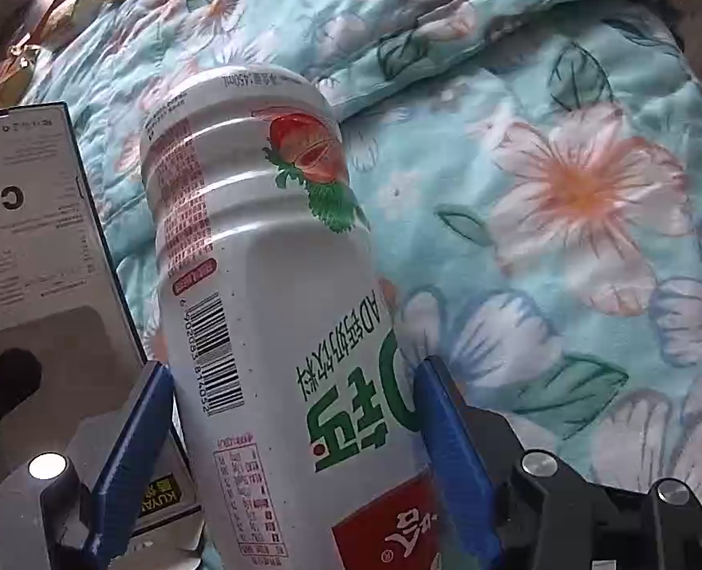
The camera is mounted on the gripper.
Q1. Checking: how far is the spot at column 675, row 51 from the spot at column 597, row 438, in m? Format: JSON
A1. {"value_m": 0.142}

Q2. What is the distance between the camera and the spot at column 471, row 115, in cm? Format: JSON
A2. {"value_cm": 16.5}

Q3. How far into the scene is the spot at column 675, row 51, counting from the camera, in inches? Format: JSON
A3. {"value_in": 5.6}

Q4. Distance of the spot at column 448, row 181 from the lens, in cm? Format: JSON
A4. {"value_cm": 16.2}

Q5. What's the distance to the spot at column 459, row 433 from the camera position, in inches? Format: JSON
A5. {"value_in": 3.6}

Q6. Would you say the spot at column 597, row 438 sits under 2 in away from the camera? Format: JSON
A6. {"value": false}

